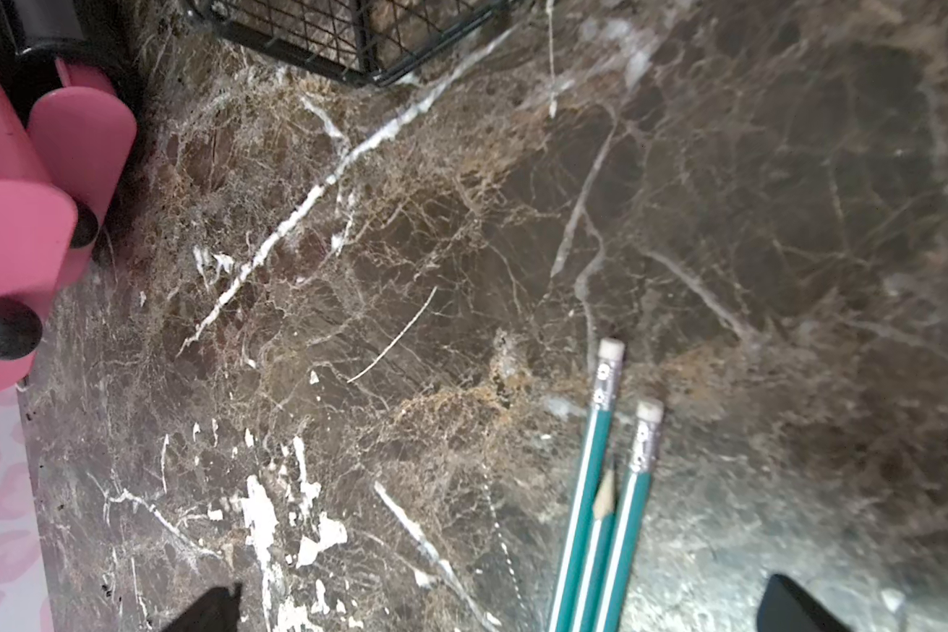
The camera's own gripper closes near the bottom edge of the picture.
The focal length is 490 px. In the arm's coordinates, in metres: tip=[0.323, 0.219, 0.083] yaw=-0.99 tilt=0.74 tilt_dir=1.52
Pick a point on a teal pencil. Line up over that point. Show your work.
Teal pencil: at (604, 504)
Spot straight below the gripper: (619, 509)
Offset right in the image ≈ -0.004 m
Offset up in the image ≈ 0.001 m
Image right, in the arm's axes = (cos(yaw), sin(yaw)) = (cos(-0.99), sin(-0.99)) = (0.549, -0.836)
Image up, in the arm's axes = (-sin(yaw), cos(yaw)) = (0.836, 0.549)
Move = offset right × image right + offset up × image up = -0.004 × (0.549, -0.836) + 0.001 × (0.836, 0.549) = (-0.001, 0.004) m
Goal = tip + move = (0.323, 0.219) + (-0.001, 0.004) = (0.322, 0.223) m
Length of the move = √((-0.001)² + 0.004²) = 0.004 m
Lined up already (within 0.02 m)? 0.004 < 0.02, so yes
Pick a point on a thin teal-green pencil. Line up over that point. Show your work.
Thin teal-green pencil: at (609, 350)
Spot straight below the gripper: (619, 509)
Offset right in the image ≈ -0.003 m
Offset up in the image ≈ 0.045 m
Image right, in the arm's axes = (cos(yaw), sin(yaw)) = (cos(-0.99), sin(-0.99)) = (0.549, -0.836)
Image up, in the arm's axes = (-sin(yaw), cos(yaw)) = (0.836, 0.549)
Move = offset right × image right + offset up × image up = -0.003 × (0.549, -0.836) + 0.045 × (0.836, 0.549) = (0.036, 0.027) m
Goal = tip + move = (0.323, 0.219) + (0.036, 0.027) = (0.359, 0.246) m
Length of the move = √(0.036² + 0.027²) = 0.045 m
Lined up already (within 0.02 m)? 0.045 ≥ 0.02, so no
